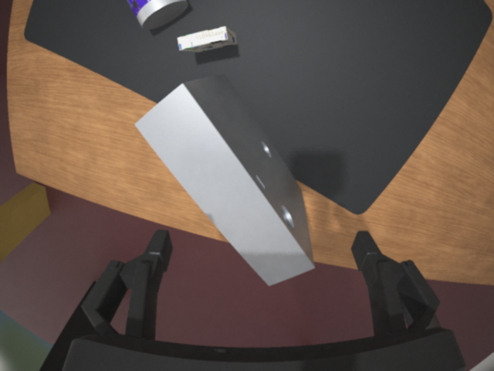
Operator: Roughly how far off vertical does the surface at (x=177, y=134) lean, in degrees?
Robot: 90°
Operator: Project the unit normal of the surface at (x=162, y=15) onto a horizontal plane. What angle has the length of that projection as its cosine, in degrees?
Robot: 0°
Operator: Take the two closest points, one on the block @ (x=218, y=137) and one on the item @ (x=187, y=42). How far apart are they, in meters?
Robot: 0.034 metres
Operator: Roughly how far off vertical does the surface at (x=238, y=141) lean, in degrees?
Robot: 0°
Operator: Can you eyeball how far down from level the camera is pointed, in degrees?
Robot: 62°
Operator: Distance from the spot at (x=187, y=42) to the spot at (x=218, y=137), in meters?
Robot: 0.125 metres
